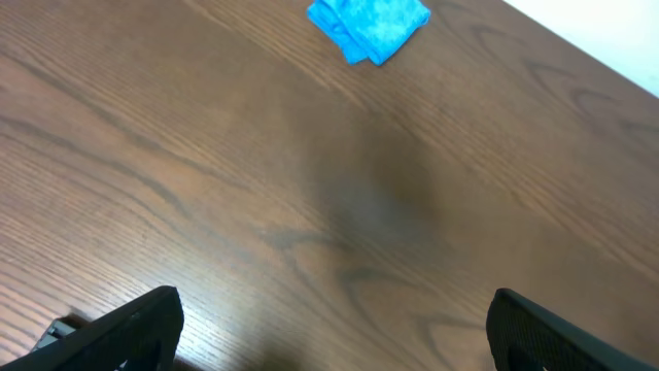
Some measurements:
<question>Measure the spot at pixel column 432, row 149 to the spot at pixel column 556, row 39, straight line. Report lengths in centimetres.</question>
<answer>34.7 centimetres</answer>
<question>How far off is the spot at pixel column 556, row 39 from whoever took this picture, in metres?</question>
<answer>0.589 metres</answer>
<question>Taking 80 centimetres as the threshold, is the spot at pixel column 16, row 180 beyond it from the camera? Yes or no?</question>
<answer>No</answer>
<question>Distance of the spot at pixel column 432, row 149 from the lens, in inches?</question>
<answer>18.8 inches</answer>
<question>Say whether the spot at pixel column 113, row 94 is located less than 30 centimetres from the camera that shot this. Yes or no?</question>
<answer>No</answer>
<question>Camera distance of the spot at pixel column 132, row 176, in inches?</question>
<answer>15.2 inches</answer>
